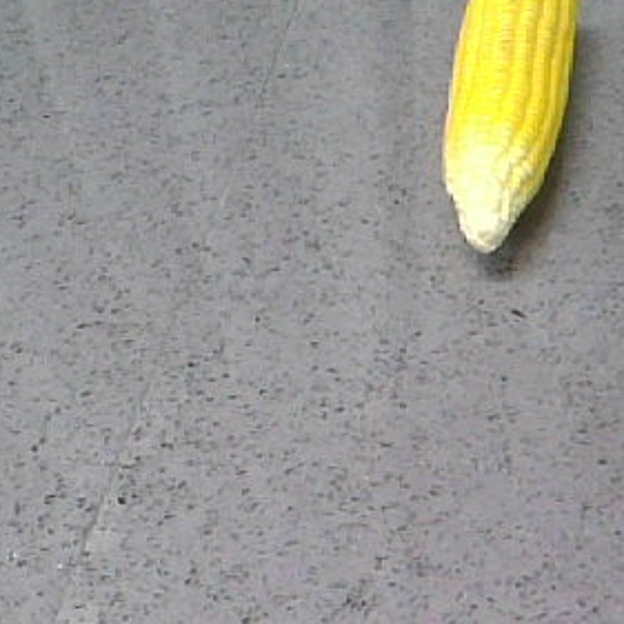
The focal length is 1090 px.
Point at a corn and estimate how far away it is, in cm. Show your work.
Location: (520, 16)
Edge pixels: (451, 86), (565, 103)
Size in the image = √((565 − 451)² + (103 − 86)²) = 115 px
True size ≈ 4.5 cm
Depth = focal length × true size / size in the image = 1090 × 4.5 / 115 = 42.7 cm
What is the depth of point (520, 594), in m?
0.317
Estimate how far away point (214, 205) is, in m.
0.435
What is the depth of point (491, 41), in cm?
43.3
